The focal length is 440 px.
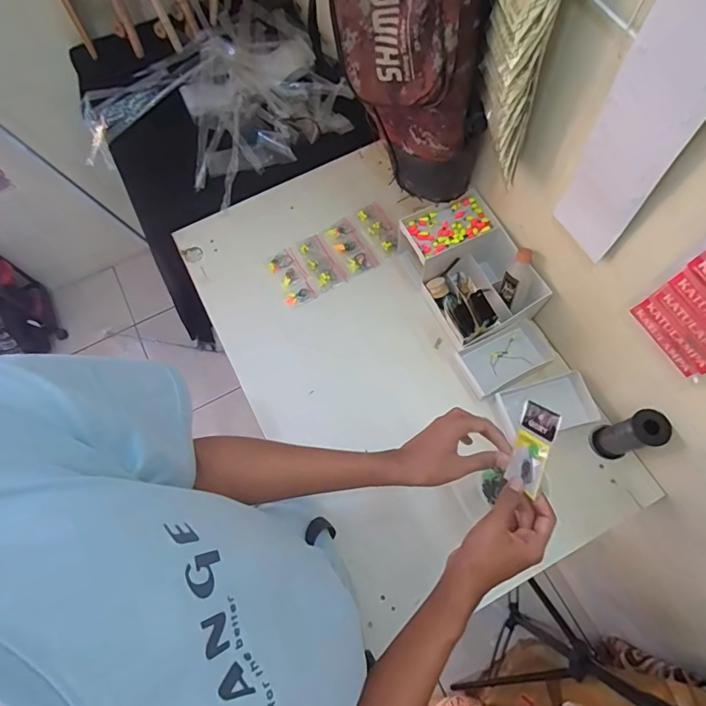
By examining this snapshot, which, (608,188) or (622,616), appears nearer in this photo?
(608,188)

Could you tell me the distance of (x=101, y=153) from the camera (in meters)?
0.969

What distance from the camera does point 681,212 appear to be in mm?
445

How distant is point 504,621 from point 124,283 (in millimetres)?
1705

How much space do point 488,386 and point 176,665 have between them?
0.574m

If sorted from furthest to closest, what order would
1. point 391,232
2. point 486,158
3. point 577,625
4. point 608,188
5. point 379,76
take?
point 577,625
point 391,232
point 486,158
point 379,76
point 608,188

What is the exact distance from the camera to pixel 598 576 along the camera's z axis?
3.349 feet

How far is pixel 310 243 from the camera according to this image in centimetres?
83.1

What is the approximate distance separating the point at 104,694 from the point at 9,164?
54.23 inches

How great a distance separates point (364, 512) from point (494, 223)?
1.659ft

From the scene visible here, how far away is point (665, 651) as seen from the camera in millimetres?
872

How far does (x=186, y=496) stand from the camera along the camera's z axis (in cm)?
32.2

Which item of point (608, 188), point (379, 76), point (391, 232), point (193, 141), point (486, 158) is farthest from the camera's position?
point (193, 141)

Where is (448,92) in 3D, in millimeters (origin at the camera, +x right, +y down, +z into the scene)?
(120, -326, 555)

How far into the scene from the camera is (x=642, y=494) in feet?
2.159

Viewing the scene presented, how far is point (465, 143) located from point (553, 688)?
101.2cm

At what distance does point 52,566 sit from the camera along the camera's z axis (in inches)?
8.13

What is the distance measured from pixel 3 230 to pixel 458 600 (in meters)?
1.560

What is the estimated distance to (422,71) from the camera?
540 mm

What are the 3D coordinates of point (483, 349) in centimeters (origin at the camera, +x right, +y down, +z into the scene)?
(22.0, -0.5, 74.4)

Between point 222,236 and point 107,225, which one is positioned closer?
point 222,236

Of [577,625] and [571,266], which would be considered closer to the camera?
[571,266]

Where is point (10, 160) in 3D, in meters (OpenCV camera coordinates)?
(-0.871, -0.489, 1.127)
